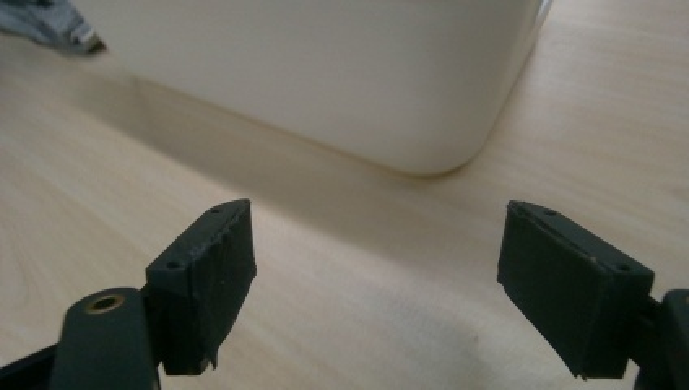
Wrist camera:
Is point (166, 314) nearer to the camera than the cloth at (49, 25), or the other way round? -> It's point (166, 314).
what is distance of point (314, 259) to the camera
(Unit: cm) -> I'd estimate 15.9 centimeters.
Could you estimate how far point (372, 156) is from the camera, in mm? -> Somewhere near 172 millimeters.
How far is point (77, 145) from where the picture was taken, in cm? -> The camera is 22.7 centimeters from point (77, 145).
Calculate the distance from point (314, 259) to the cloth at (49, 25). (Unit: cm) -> They're about 32.2 centimeters apart.
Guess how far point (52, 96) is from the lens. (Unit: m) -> 0.263 meters, roughly.
